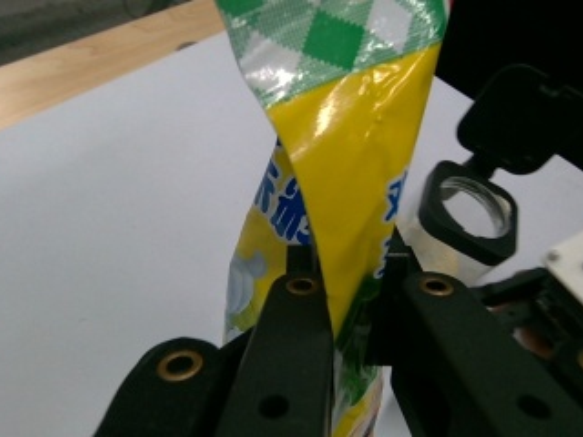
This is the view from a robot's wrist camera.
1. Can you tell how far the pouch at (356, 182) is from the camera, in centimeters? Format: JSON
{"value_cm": 7.3}
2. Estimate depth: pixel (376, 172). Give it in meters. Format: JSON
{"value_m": 0.074}
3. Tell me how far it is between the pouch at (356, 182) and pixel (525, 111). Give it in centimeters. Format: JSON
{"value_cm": 27.0}
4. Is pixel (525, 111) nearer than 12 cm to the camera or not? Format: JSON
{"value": false}
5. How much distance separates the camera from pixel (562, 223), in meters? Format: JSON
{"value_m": 0.438}
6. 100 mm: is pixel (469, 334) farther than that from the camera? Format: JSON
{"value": false}
